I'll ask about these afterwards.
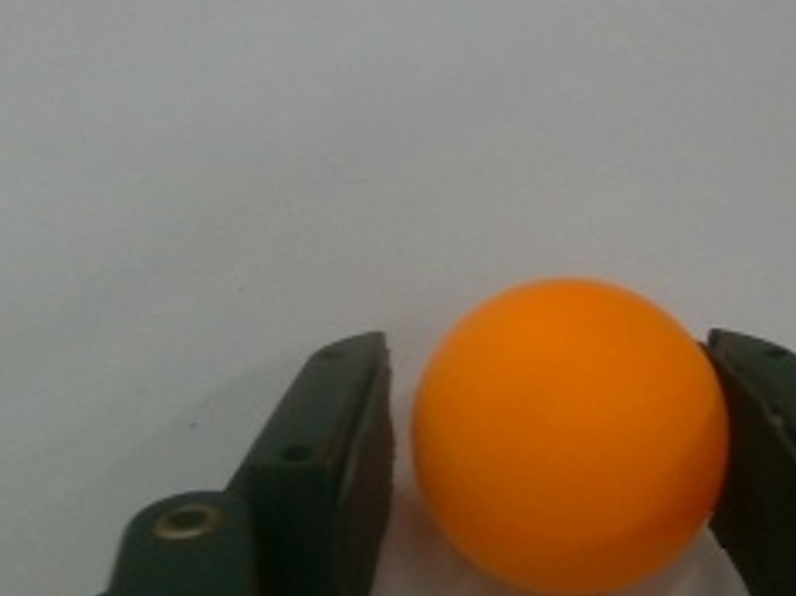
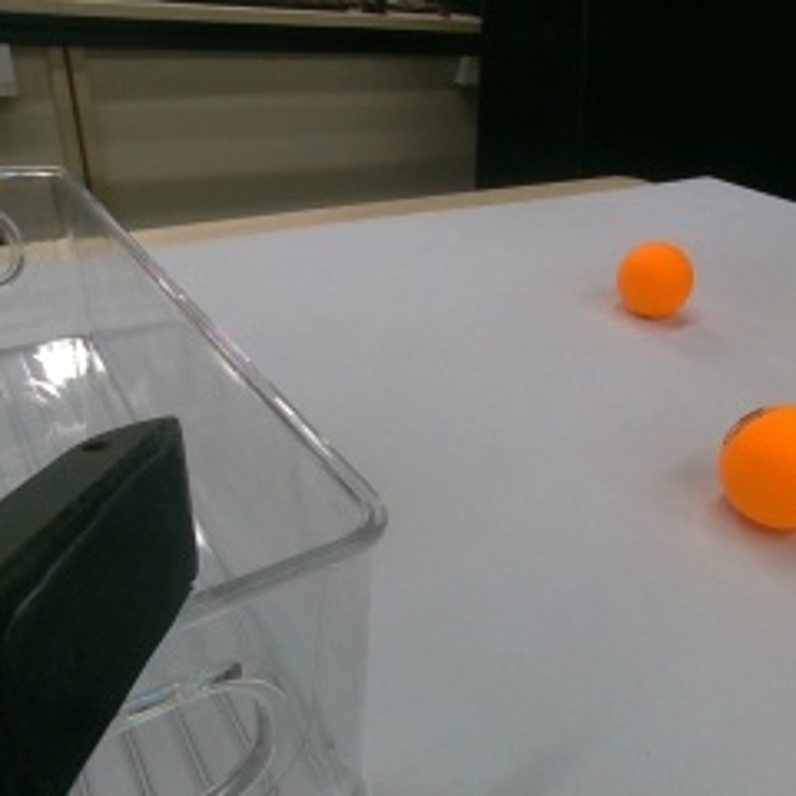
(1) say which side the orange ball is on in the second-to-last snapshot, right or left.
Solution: right
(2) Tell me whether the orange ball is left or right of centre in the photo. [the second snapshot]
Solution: right
